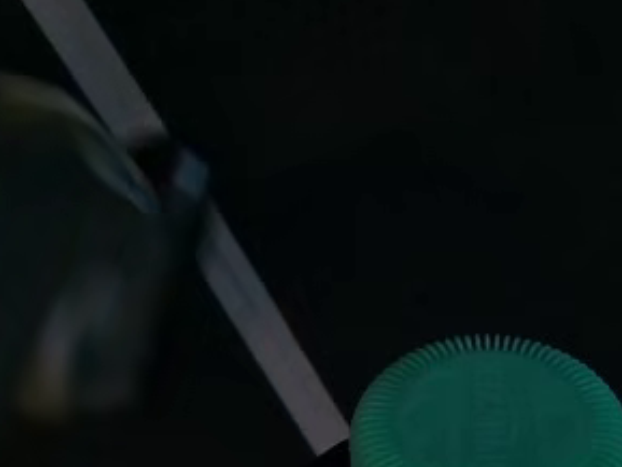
Q1. hey which is further back, the surface at (x=24, y=11) or the surface at (x=403, y=440)
A1. surface at (x=24, y=11)

Q2. When you look at this photo, can you tell me which of the two, the surface at (x=347, y=46) or the surface at (x=539, y=386), is positioned farther away from the camera that took it?
A2. surface at (x=347, y=46)

Q3. From this vantage point, how far off is the surface at (x=37, y=41) in cm? Roughly is fine. Leave out the unit.
A3. 56

